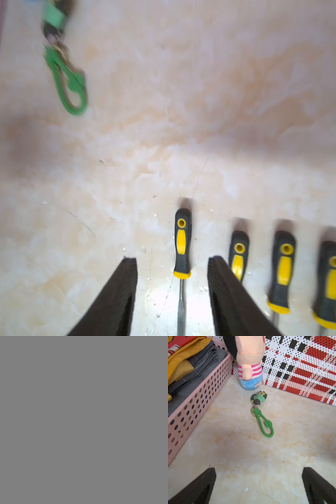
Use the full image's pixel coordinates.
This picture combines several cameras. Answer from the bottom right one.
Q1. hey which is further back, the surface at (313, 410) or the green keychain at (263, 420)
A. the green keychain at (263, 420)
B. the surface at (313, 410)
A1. B. the surface at (313, 410)

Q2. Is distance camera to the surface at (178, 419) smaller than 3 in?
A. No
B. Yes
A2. A. No

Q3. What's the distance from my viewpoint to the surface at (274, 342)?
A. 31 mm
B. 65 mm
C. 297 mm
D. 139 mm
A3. C. 297 mm

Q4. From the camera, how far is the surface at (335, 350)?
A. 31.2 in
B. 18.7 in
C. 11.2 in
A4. C. 11.2 in

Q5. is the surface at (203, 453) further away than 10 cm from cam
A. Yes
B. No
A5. A. Yes

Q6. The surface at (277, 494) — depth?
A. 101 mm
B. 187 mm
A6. B. 187 mm

